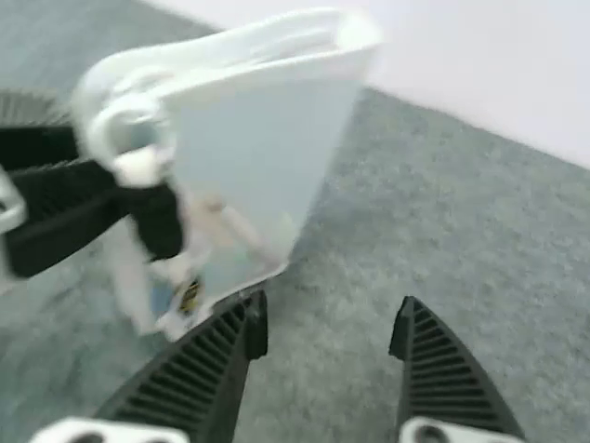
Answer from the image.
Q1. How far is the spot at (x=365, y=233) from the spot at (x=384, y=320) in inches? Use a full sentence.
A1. The segment joining the spot at (x=365, y=233) and the spot at (x=384, y=320) has a length of 3.2in.

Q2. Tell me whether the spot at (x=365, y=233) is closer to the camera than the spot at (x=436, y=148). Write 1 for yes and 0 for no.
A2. 1

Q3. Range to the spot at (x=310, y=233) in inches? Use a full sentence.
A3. The spot at (x=310, y=233) lies at roughly 14.2in from the camera.

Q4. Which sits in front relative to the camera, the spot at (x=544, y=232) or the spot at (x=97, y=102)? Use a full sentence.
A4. Weighing the spot at (x=544, y=232) against the spot at (x=97, y=102) for camera distance, the nearer is the spot at (x=97, y=102).

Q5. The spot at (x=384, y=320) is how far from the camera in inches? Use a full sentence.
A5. From the lens, the spot at (x=384, y=320) is about 13.0in away.

